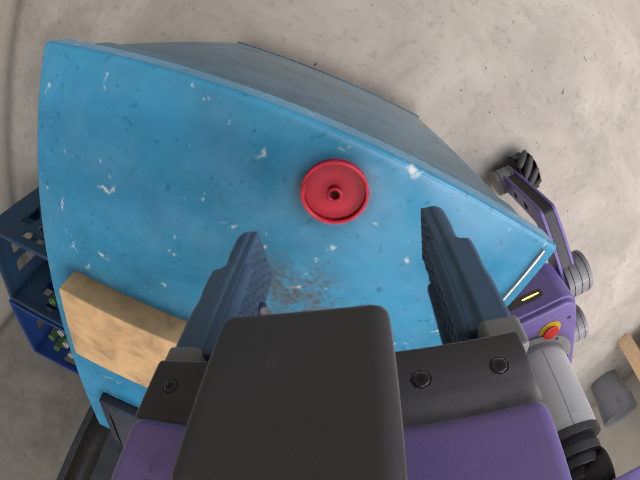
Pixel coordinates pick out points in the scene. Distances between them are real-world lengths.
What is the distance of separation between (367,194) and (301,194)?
4.0cm

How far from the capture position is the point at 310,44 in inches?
24.04

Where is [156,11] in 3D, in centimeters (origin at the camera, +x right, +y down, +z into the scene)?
(-38.1, -53.2, 56.2)

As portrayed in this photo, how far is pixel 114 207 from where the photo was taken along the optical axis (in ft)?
0.711

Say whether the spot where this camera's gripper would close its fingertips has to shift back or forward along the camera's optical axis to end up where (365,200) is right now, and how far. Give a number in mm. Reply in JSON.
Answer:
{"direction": "forward", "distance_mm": 38}

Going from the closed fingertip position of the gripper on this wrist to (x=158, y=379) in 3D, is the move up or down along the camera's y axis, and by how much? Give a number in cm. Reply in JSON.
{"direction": "down", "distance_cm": 3.5}

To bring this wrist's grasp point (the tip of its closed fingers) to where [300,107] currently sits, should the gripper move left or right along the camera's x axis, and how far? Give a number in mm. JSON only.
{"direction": "left", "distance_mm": 23}

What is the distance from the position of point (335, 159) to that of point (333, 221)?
40 mm

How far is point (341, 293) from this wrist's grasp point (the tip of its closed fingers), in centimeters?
9.7

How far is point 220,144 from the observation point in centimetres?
18.8

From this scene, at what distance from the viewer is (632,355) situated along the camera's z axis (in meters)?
0.971

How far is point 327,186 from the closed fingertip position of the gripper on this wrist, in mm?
53

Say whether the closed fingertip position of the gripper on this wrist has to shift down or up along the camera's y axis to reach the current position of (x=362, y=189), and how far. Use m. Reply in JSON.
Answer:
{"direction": "up", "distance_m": 0.033}

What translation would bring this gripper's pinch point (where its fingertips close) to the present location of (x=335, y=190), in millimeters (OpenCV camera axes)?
(-1, -31, 34)

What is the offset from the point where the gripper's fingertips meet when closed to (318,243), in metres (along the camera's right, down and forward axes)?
(-0.012, 0.001, 0.065)

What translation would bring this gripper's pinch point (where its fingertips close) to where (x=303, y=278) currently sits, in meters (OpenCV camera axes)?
(-0.023, 0.027, 0.083)

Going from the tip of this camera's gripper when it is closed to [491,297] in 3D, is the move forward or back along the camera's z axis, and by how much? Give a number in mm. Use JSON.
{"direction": "back", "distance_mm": 69}

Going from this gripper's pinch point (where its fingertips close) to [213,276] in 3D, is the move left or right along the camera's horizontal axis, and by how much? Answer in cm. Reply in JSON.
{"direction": "left", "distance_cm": 5.4}

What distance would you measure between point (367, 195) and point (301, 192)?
4.0 cm

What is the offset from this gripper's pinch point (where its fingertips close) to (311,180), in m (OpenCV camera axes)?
(-0.016, -0.038, 0.039)
